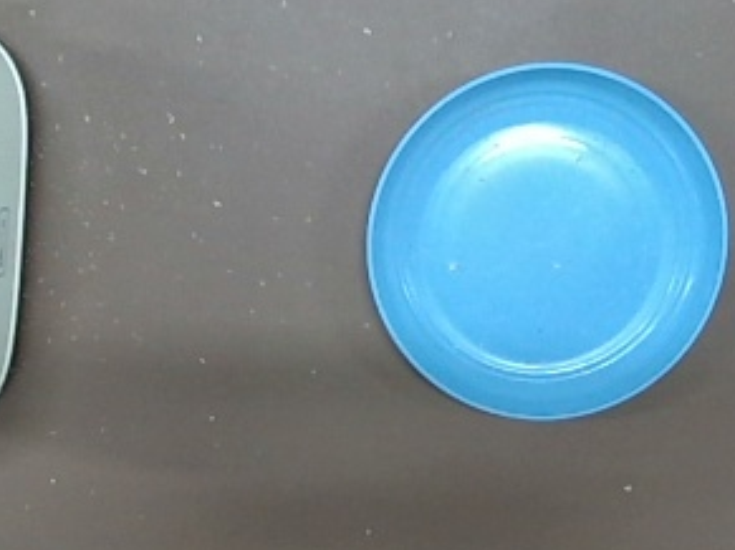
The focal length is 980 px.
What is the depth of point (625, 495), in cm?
59.6
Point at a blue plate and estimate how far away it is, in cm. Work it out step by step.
Location: (546, 240)
Opposite edges: (367, 240), (726, 240)
Span in pixels = 726 - 367 = 359 px
Actual span ≈ 19.8 cm
Distance = focal length * actual span / span in pixels = 980 * 19.8 / 359 = 54.1 cm
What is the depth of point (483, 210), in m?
0.555
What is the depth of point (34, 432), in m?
0.601
